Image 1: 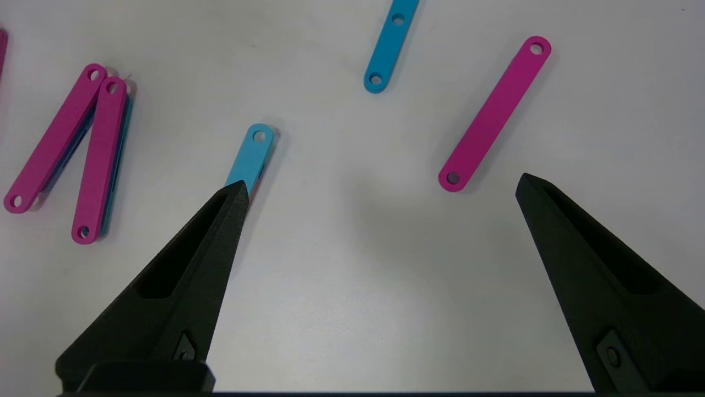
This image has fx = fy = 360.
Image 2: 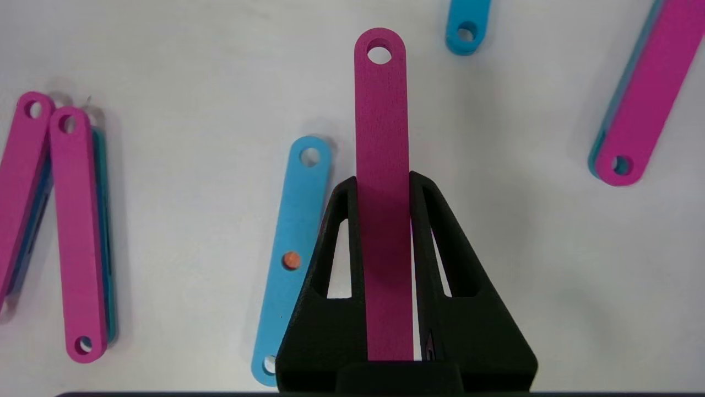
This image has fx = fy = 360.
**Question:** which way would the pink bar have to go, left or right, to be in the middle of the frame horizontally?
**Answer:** right

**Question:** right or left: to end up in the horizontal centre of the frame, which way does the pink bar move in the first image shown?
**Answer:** right

